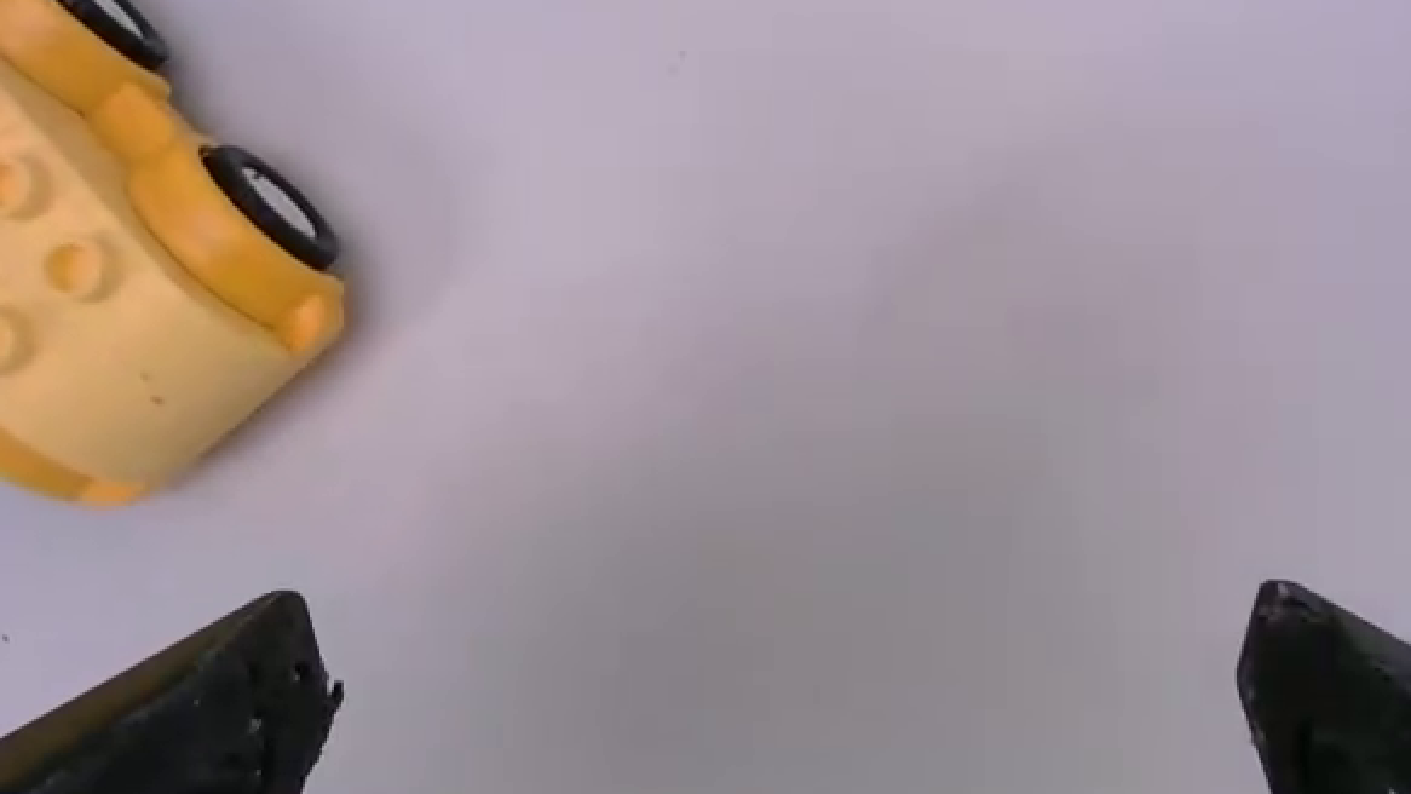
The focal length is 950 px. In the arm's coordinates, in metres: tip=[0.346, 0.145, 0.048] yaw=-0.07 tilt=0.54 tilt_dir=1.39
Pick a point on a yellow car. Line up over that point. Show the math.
Yellow car: at (122, 332)
Going straight down, the gripper lands at: (756, 520)
Error right in the picture ~ -0.095 m
Error up in the picture ~ 0.033 m
Picture right, in the arm's axes = (cos(yaw), sin(yaw)) = (cos(-0.07), sin(-0.07)) = (0.998, -0.070)
Picture up, in the arm's axes = (-sin(yaw), cos(yaw)) = (0.070, 0.998)
Move = error right * picture right + error up * picture up = -0.095 * (0.998, -0.070) + 0.033 * (0.070, 0.998) = (-0.092, 0.040) m
Goal = tip + move = (0.346, 0.145) + (-0.092, 0.040) = (0.254, 0.185) m
Length of the move = sqrt((-0.092)**2 + 0.040**2) = 0.100 m
Lined up to begin with (within 0.02 m)? 0.100 >= 0.02, so no
